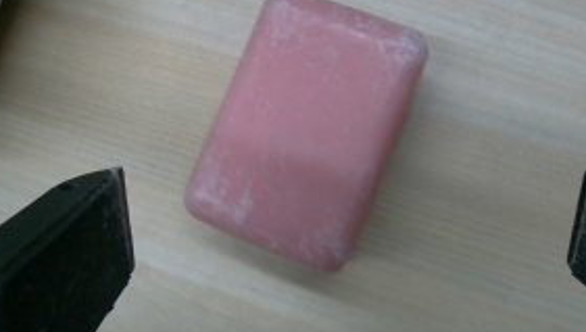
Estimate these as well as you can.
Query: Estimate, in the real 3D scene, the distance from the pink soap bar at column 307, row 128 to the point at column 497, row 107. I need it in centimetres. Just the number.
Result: 6.9
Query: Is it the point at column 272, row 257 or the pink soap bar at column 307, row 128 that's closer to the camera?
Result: pink soap bar at column 307, row 128
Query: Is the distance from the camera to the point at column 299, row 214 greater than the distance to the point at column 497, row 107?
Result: Nope
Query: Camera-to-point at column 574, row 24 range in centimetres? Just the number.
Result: 14.8
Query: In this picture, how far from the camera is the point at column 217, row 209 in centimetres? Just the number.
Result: 13.3
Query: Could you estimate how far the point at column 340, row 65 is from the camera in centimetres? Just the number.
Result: 13.0
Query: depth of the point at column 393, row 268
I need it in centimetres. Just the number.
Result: 15.2
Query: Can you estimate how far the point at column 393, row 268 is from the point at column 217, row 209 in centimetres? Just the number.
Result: 6.3
